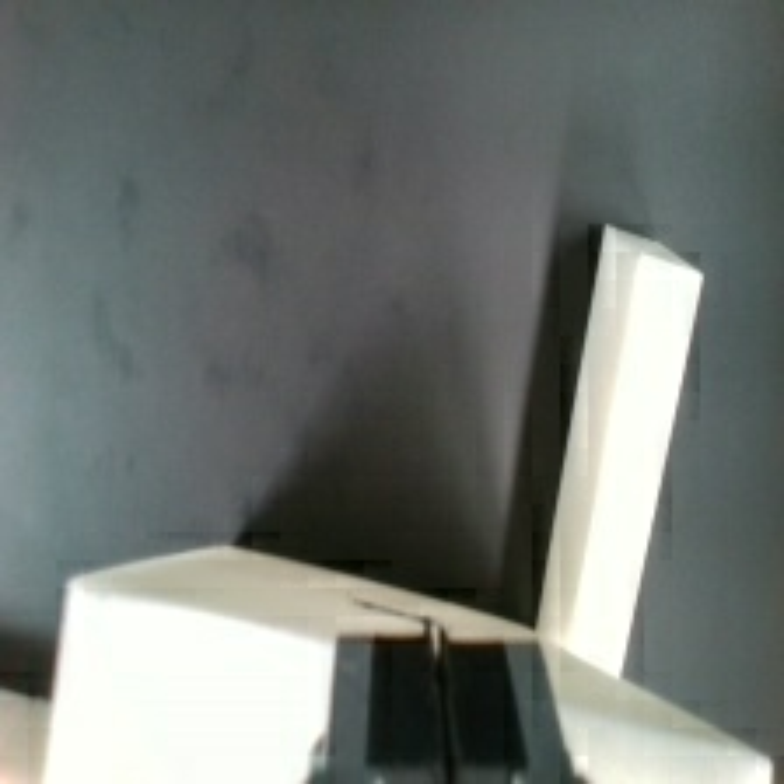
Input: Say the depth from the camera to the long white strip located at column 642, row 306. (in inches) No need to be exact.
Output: ~7 in
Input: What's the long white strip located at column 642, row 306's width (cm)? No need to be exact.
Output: ~3 cm
